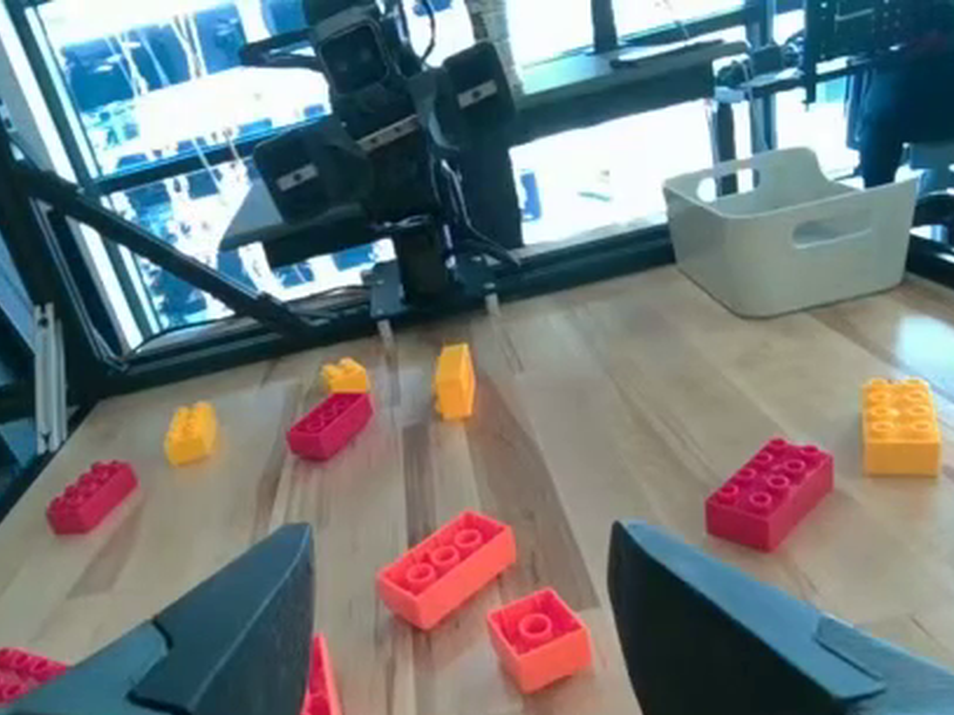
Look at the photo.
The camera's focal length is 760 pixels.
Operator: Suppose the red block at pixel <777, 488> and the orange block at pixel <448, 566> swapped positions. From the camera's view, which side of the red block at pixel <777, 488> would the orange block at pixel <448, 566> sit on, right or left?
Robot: right
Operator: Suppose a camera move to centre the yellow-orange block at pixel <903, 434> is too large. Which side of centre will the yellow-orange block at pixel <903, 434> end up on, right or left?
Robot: left
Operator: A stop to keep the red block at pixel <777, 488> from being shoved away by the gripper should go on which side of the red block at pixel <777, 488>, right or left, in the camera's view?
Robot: right
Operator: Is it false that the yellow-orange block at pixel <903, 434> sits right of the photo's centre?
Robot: no
